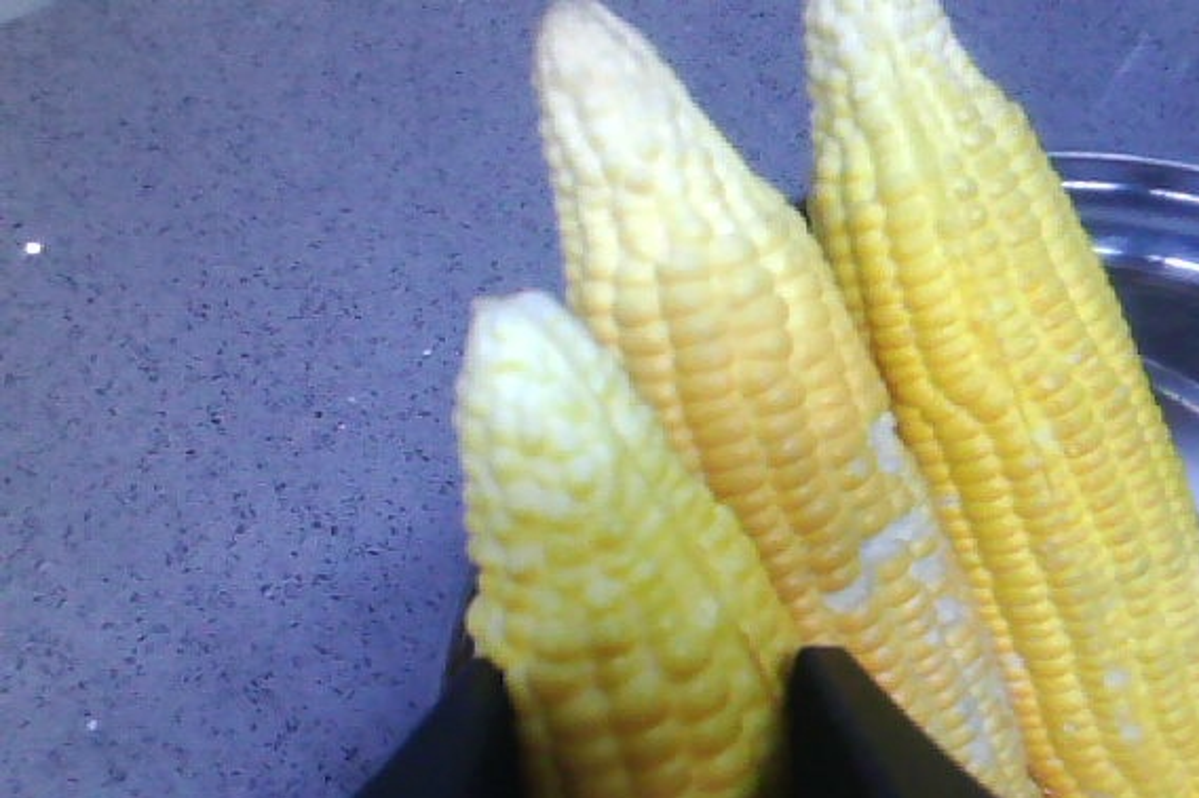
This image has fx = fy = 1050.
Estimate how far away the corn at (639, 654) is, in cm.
11.6
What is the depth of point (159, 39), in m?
0.391
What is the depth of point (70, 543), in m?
0.300
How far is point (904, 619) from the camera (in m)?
0.162
